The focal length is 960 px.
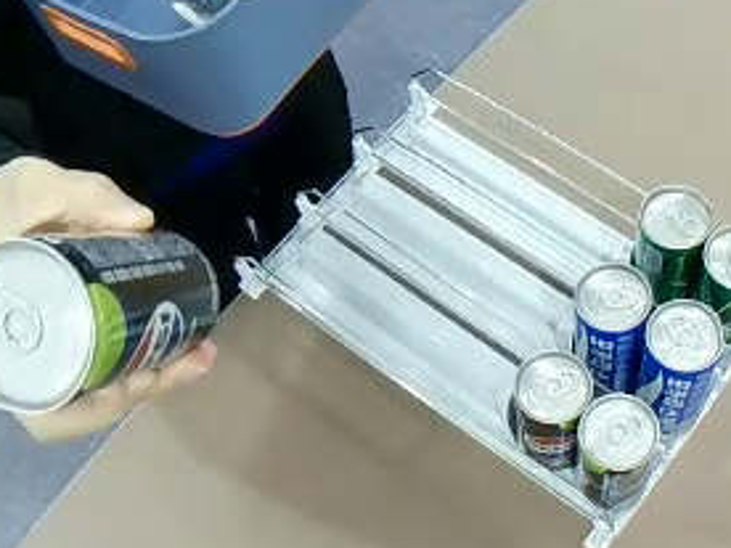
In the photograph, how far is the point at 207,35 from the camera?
490 millimetres

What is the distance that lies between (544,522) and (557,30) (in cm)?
47.7

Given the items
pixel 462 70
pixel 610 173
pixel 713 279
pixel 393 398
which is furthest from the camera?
pixel 462 70

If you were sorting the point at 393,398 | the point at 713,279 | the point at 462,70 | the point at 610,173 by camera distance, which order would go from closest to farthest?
the point at 713,279
the point at 393,398
the point at 610,173
the point at 462,70

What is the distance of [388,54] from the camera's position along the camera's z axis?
6.963 feet

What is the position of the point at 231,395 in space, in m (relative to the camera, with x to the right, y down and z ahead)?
(-0.112, 0.100, 0.784)

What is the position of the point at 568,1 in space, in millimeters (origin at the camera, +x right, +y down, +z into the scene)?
(196, -274, 908)

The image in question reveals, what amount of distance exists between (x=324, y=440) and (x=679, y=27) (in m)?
0.516

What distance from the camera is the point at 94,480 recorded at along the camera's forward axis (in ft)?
2.533

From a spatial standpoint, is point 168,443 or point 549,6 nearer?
point 168,443

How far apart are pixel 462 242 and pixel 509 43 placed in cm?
22.6

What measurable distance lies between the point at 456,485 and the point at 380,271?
0.195 metres

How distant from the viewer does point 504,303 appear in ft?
2.520

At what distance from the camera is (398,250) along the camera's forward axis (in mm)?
809

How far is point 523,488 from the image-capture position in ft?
2.305

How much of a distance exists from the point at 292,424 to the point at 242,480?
0.061 metres

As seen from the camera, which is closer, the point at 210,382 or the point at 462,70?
the point at 210,382

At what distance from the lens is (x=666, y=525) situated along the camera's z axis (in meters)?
0.666

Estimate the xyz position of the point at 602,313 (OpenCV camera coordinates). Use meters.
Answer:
(0.153, 0.025, 0.603)

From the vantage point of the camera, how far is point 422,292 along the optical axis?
78.8cm

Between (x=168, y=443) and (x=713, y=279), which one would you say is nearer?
(x=713, y=279)

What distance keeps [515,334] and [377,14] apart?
1.569m

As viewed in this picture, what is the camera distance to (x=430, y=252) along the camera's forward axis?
2.635ft
